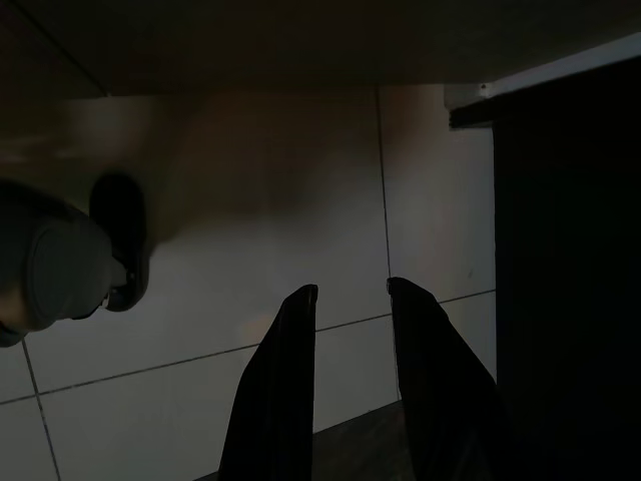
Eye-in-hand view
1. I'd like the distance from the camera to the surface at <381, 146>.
That's 64.7 cm.
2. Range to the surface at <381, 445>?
Depth: 71.0 cm.
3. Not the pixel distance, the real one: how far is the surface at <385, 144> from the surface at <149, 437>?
I'd say 57.5 cm.
